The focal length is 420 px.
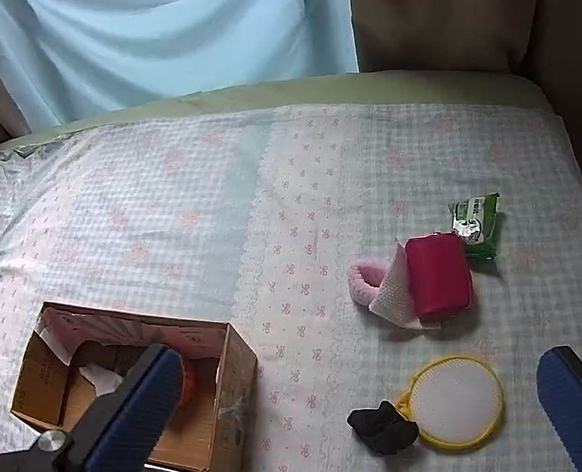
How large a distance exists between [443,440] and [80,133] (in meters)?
1.05

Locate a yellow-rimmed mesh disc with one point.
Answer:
(456,401)

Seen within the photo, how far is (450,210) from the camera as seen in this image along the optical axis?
0.58 meters

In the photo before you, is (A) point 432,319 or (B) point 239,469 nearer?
(B) point 239,469

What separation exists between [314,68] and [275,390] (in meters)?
0.91

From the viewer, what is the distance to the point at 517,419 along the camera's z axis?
15.23 inches

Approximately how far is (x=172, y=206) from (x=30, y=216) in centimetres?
42.1

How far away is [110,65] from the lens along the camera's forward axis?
1163mm

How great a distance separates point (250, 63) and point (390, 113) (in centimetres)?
55.6

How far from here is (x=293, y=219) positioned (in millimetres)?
646

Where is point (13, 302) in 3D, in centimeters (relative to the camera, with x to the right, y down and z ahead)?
(-56.6, 13.0, 70.0)

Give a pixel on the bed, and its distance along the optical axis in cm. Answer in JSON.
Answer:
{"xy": [289, 201], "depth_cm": 66.9}

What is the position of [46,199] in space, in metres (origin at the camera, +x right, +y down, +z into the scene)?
(-0.582, -0.081, 0.862)

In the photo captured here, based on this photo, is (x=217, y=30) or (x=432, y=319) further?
(x=217, y=30)

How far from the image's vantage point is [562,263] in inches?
18.83

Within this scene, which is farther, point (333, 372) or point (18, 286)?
point (18, 286)

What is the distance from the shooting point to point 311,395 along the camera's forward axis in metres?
0.48

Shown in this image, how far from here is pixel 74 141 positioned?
96.6cm

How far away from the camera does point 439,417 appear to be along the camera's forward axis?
1.326ft
